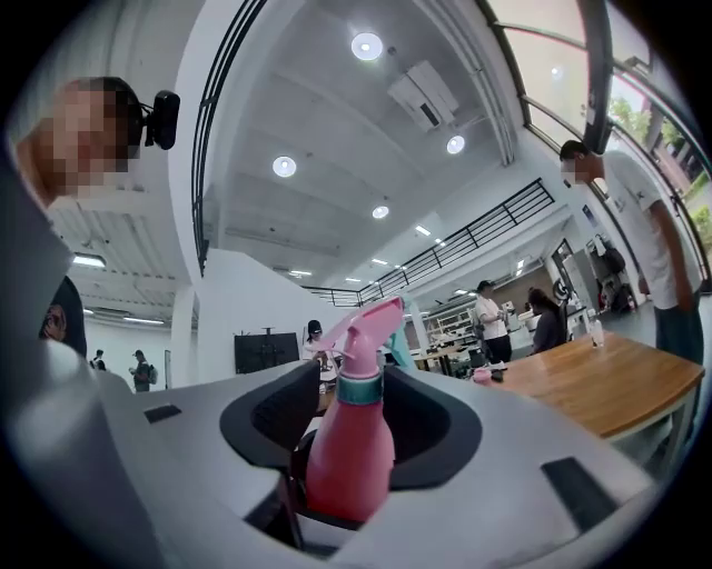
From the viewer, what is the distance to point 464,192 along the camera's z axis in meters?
3.98

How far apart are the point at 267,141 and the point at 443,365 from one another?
564.2 centimetres

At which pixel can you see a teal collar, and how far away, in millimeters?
(359, 389), 93 millimeters

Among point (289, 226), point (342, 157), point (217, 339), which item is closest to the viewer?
point (217, 339)

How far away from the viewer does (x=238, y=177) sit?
117.81 inches

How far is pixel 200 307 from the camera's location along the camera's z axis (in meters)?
2.36

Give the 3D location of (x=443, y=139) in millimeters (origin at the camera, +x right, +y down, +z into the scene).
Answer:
(2130, -3392, 2980)

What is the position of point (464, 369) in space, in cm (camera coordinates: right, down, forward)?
(219.1, 171.8, 274.7)

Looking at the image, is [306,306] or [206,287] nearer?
[206,287]

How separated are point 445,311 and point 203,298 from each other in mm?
6190

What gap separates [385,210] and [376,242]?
1.26 meters

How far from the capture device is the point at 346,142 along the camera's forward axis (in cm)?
295.0

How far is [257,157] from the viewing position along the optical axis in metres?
2.78

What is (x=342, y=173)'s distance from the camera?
139.35 inches

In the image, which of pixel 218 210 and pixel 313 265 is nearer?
pixel 218 210

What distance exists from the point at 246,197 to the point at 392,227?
13.877ft

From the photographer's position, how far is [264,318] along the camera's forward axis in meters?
3.00

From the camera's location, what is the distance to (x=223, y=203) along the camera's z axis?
3.25 metres
